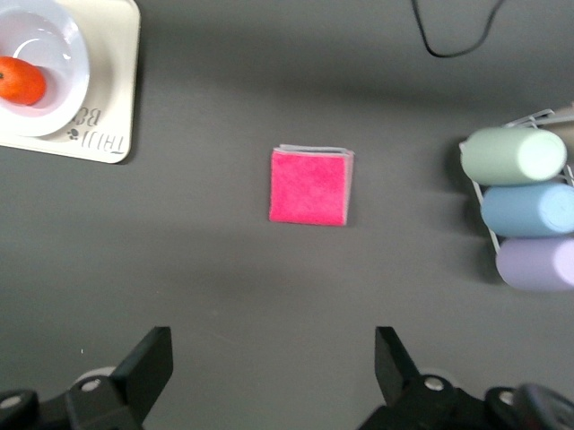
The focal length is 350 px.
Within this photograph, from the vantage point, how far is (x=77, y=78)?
0.570m

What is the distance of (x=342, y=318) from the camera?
58.1 cm

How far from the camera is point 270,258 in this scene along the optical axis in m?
0.580

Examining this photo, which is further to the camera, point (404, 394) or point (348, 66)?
point (348, 66)

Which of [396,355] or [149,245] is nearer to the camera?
[396,355]

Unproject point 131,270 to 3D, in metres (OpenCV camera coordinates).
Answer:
(-0.282, 0.096, 0.614)

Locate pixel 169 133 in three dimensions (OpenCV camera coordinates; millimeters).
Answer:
(-199, -136, 570)

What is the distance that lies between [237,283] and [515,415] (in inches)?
20.77

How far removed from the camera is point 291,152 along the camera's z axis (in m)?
0.538

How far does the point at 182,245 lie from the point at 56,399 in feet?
1.647

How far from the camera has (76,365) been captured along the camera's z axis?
25.65 inches

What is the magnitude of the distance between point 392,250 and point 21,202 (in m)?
0.658

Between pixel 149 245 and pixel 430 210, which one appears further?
pixel 149 245

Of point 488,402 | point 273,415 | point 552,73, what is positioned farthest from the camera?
point 273,415

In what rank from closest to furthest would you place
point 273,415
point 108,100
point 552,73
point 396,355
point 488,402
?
point 488,402 < point 396,355 < point 552,73 < point 108,100 < point 273,415

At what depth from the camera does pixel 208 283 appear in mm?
600

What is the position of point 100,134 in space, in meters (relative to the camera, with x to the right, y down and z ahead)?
(-0.320, -0.138, 0.583)

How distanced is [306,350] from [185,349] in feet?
0.719

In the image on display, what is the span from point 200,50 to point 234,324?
45.8 cm

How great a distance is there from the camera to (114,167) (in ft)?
1.938

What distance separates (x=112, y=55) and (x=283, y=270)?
45.2 centimetres

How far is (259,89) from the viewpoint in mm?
542

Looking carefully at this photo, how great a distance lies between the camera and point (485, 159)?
420 mm
